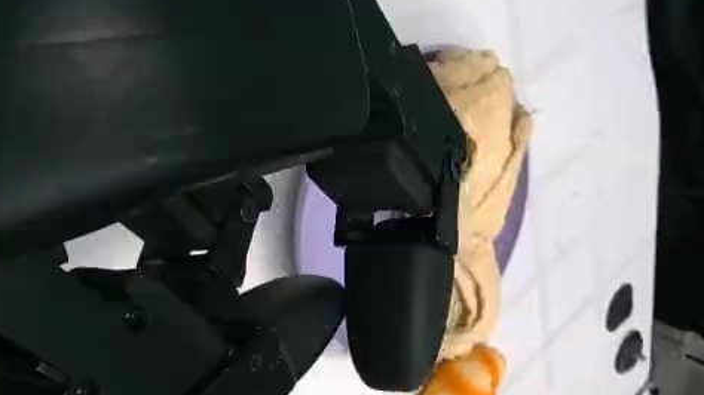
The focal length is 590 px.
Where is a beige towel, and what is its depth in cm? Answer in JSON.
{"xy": [476, 83], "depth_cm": 30.7}
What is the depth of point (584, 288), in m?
0.582
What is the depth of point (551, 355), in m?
0.578
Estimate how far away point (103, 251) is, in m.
0.258
